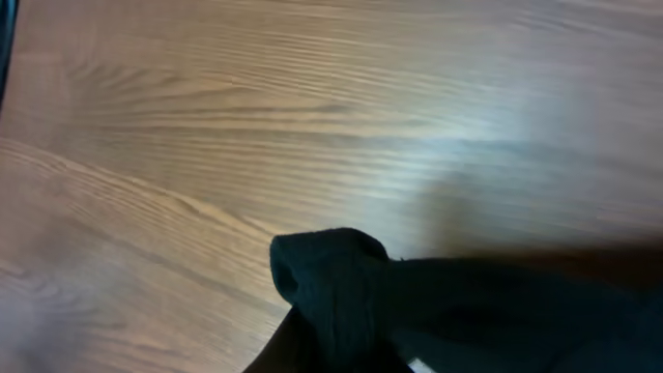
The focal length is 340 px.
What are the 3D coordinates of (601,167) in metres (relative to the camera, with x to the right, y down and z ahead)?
(0.188, -0.012, 0.229)

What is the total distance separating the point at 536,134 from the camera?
0.794ft

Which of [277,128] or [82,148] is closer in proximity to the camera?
[277,128]

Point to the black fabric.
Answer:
(415, 300)

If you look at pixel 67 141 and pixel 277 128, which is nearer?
pixel 277 128

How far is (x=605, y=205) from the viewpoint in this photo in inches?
8.99

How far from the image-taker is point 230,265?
1.089ft

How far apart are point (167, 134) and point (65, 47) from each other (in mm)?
198

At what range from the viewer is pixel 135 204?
0.374m

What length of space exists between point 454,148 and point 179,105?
275 millimetres

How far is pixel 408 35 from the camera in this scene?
10.70 inches

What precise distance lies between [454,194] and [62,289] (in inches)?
18.68

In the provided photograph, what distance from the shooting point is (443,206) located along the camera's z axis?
0.264 metres

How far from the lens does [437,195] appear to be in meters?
0.266

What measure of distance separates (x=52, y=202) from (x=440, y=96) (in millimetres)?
475

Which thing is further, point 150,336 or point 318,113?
point 150,336

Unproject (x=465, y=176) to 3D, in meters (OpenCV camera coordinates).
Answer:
(0.106, -0.007, 0.259)

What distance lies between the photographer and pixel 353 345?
64 mm
